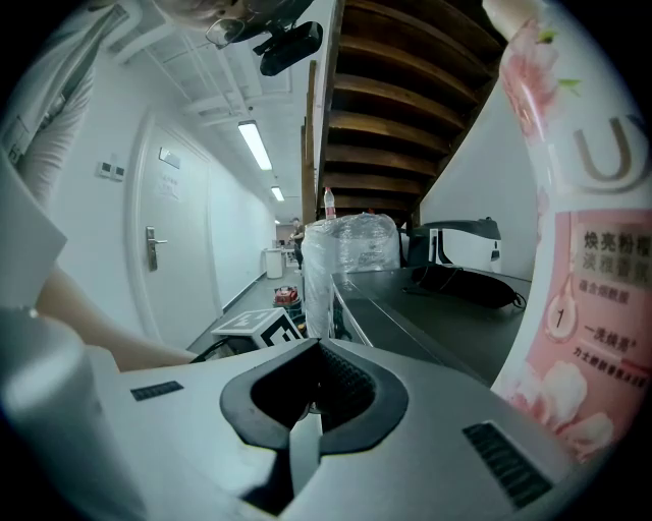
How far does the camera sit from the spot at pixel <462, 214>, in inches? Depth: 43.6 inches.
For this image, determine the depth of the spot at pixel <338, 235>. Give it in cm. The depth is 74.9 centimeters.
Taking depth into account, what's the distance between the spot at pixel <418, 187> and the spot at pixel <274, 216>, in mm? About 3607 millimeters apart.
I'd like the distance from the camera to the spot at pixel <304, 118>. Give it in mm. Maybe 1360 millimeters.
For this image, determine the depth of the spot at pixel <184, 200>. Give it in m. About 1.134 meters.
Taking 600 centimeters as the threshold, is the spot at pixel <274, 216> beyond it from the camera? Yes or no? no
